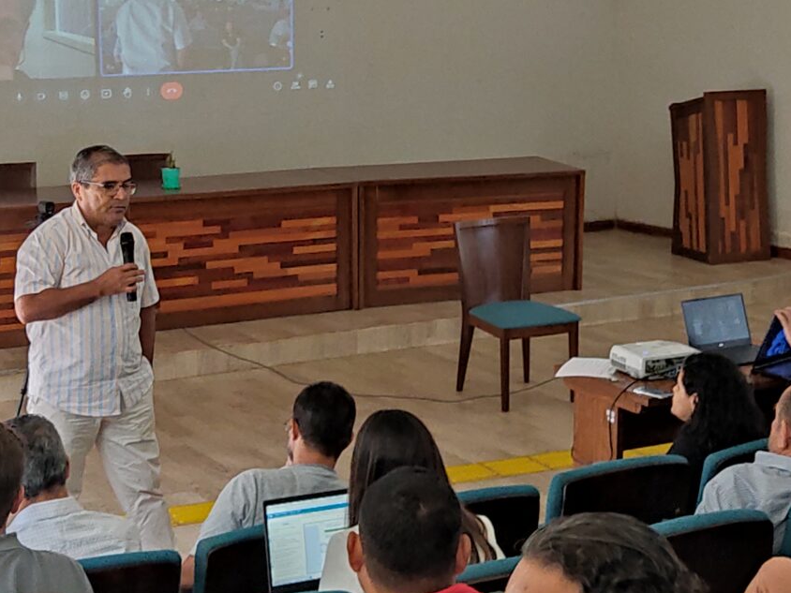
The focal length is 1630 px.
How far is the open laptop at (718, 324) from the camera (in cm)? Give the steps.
Edges: (684, 328), (749, 328)
True span ≈ 24.5 cm
Apparent span = 749 - 684 = 65 px
Distance from the camera = focal length × true span / apparent span = 1630 × 24.5 / 65 = 614.4 cm
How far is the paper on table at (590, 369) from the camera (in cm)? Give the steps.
Edges: (557, 369), (618, 370)
True span ≈ 23.1 cm
Apparent span = √((618 - 557)² + (370 - 369)²) = 61 px
Distance from the camera = focal length × true span / apparent span = 1630 × 23.1 / 61 = 617.3 cm
